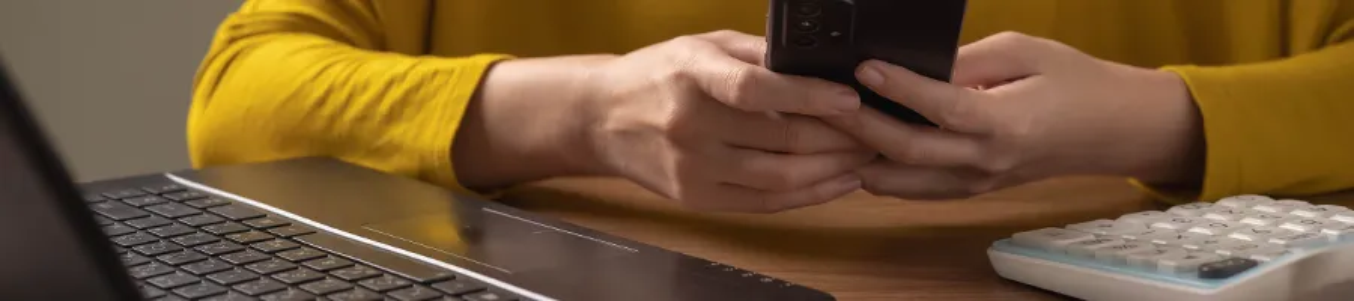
Of the pair pixel <518, 94> and the laptop trackpad located at <495, 243>, the one farther out is pixel <518, 94>.
Pixel <461, 107> lies at roughly 947 mm from the camera.
Looking through the camera, pixel <990, 63> is about 869 mm away.
The camera sees pixel <864, 133> at a depth of 844 mm.
A string stretched from the laptop trackpad located at <495, 243> to pixel <864, 133> would measure 166 mm.
